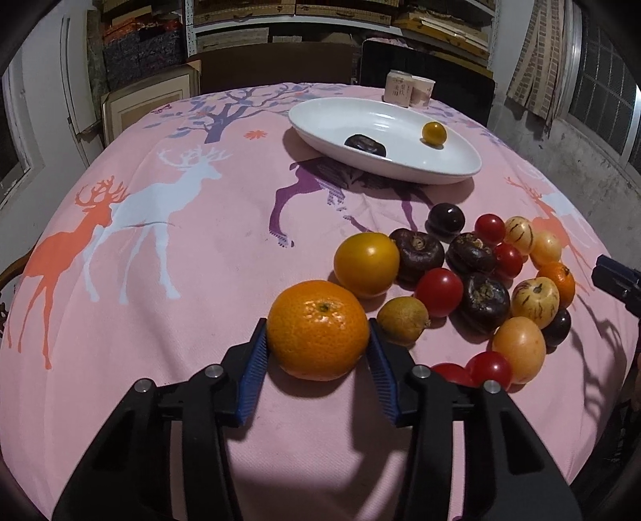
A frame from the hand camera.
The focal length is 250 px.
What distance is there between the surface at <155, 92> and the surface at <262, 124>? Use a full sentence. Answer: As the crow flies, the surface at <155, 92> to the surface at <262, 124> is 1199 millimetres.
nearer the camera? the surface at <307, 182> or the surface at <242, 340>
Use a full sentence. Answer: Measured from the camera, the closer of the surface at <307, 182> and the surface at <242, 340> is the surface at <242, 340>.
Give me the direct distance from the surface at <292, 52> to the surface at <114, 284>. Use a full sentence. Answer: The distance of the surface at <292, 52> from the surface at <114, 284> is about 1395 millimetres.
